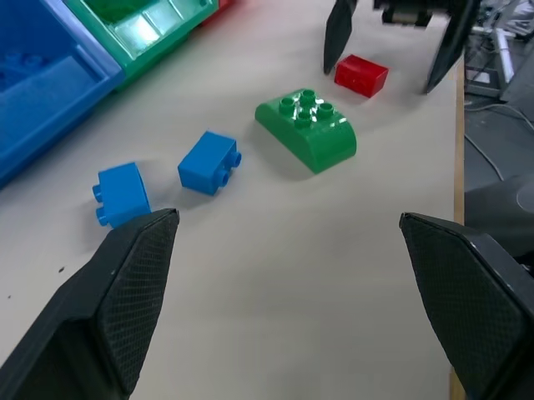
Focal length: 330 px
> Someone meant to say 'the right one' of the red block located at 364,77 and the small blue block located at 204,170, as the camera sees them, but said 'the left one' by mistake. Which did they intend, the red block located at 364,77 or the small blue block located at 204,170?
the red block
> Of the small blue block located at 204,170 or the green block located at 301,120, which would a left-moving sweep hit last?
the small blue block
